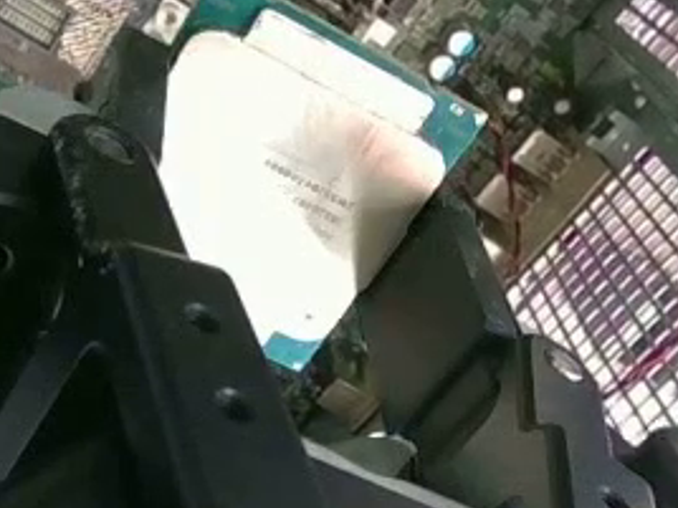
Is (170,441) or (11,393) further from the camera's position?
(11,393)

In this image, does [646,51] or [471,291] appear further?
[646,51]

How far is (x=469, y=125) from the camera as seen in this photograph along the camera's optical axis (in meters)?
0.147

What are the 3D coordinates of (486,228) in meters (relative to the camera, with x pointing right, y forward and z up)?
(0.046, 0.327, 0.008)

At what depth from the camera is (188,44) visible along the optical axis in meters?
0.133

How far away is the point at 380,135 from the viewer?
14.4 cm

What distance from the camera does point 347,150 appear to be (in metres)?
0.144

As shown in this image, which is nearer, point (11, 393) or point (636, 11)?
point (11, 393)

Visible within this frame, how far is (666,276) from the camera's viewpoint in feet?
0.864

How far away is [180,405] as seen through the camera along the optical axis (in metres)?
0.075

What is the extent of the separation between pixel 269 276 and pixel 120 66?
0.129 ft

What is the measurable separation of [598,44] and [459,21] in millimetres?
43

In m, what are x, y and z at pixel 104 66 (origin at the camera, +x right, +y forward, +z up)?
(-0.034, 0.141, 0.027)

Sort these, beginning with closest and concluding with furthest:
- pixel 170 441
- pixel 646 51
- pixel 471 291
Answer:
1. pixel 170 441
2. pixel 471 291
3. pixel 646 51

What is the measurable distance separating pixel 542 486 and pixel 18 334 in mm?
55

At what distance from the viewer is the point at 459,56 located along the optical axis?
0.311 metres

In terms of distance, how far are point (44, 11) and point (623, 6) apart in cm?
17.3

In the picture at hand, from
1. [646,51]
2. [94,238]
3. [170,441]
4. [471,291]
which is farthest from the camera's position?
[646,51]

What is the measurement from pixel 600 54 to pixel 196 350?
0.848ft

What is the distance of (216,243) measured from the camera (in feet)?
0.487

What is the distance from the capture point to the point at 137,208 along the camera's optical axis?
0.102m

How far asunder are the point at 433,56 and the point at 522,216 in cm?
5.9

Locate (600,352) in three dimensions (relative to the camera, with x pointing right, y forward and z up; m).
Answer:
(0.067, 0.269, -0.025)
